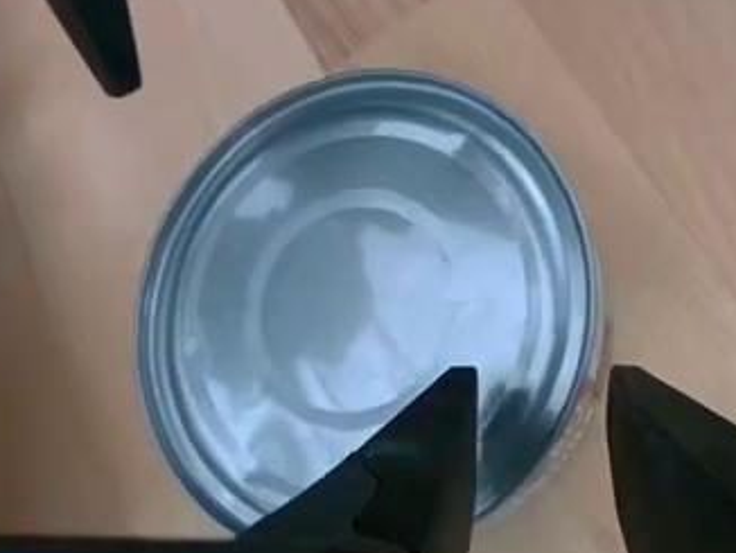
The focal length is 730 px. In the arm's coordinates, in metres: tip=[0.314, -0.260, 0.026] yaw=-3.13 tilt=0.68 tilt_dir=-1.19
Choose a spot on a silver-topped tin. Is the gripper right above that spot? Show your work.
Silver-topped tin: at (371, 258)
Where the gripper would land: (552, 410)
Offset right in the picture ≈ -0.032 m
Offset up in the picture ≈ 0.029 m
Picture right, in the arm's axes = (cos(yaw), sin(yaw)) = (cos(-3.13), sin(-3.13)) = (-1.000, -0.012)
Picture up, in the arm's axes = (-sin(yaw), cos(yaw)) = (0.012, -1.000)
Move = offset right * picture right + offset up * picture up = -0.032 * (-1.000, -0.012) + 0.029 * (0.012, -1.000) = (0.032, -0.029) m
Goal = tip + move = (0.314, -0.260) + (0.032, -0.029) = (0.346, -0.289) m
Length of the move = sqrt(0.032^2 + (-0.029)^2) = 0.043 m
Lined up (within 0.02 m)? 0.043 >= 0.02, so no
